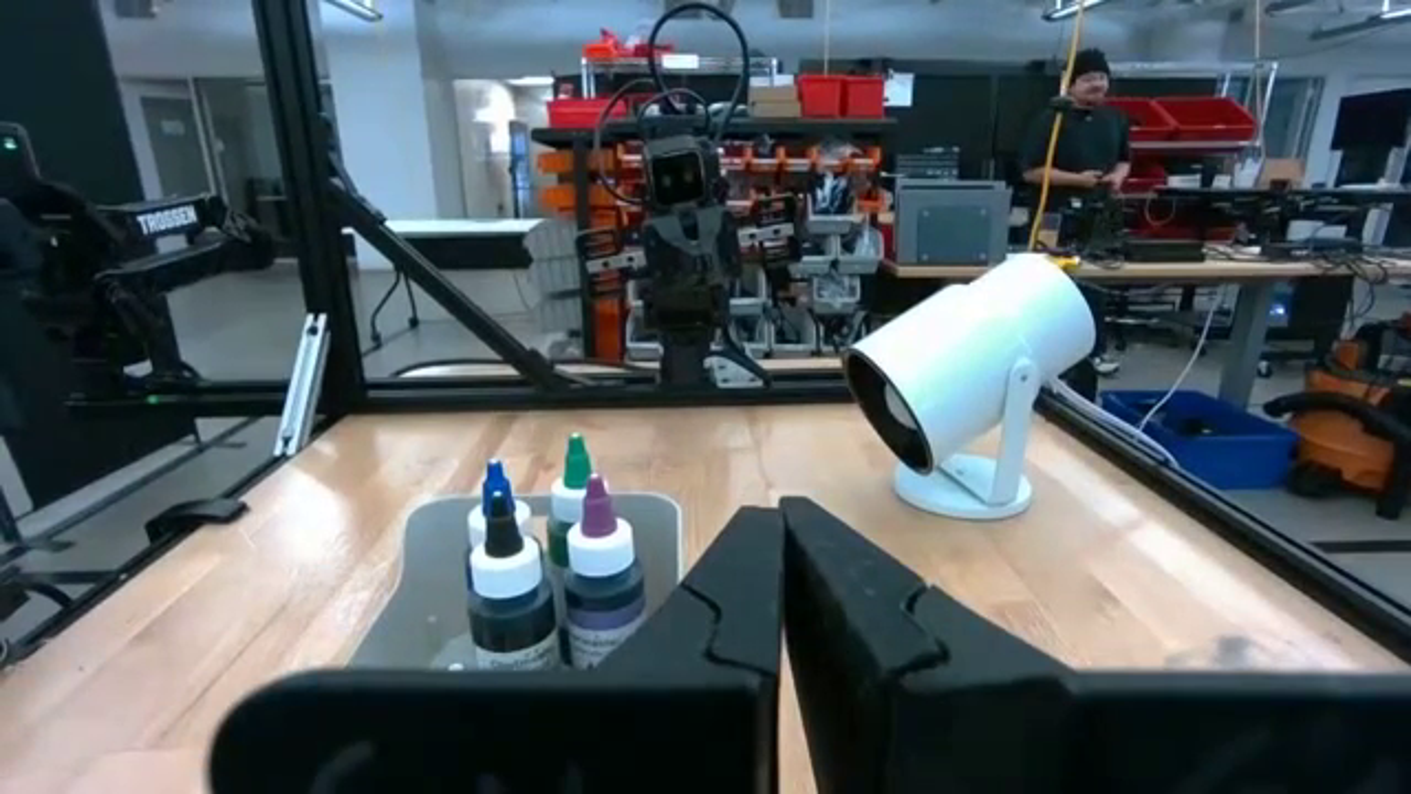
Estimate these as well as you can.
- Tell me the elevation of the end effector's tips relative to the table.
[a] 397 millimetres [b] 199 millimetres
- b
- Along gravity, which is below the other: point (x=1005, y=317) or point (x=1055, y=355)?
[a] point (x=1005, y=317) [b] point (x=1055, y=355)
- b
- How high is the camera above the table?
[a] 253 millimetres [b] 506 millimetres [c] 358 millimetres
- a
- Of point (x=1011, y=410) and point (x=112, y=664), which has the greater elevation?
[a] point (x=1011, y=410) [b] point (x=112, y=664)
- a
